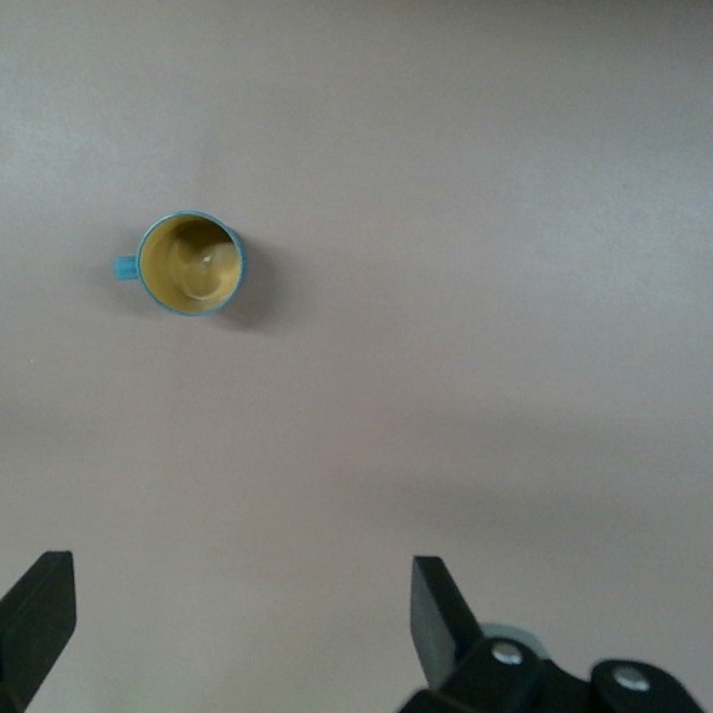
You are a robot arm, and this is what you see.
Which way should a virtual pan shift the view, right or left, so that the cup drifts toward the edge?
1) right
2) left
1
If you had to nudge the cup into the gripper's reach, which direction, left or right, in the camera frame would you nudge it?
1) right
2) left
1
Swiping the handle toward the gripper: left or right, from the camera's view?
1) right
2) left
1
